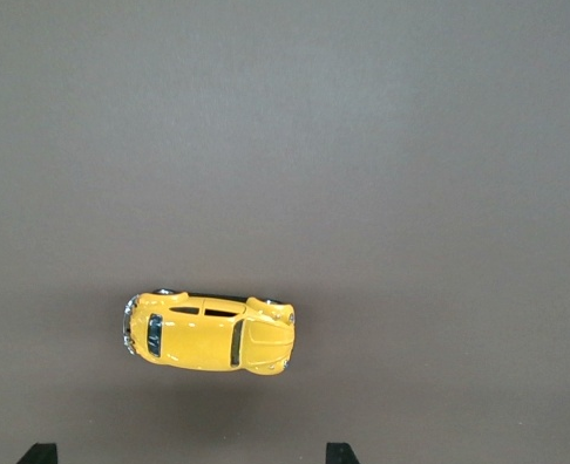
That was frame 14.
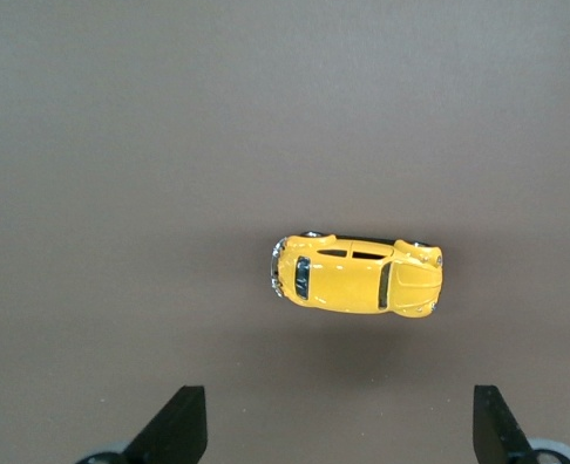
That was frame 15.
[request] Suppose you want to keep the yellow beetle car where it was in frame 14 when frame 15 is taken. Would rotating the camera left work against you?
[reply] Yes.
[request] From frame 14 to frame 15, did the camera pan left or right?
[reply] Left.
